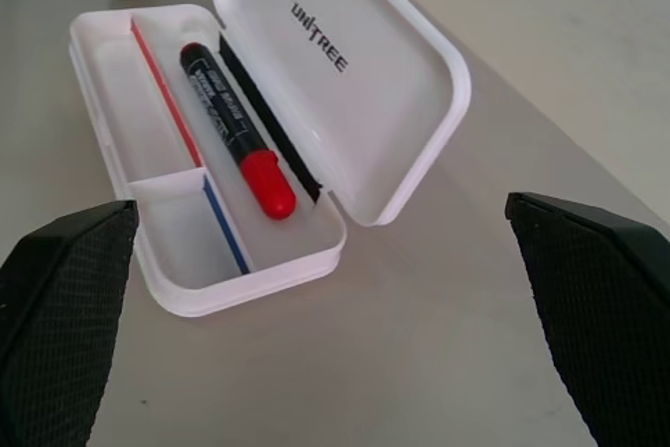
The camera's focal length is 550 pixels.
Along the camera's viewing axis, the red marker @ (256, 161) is 26 cm out.
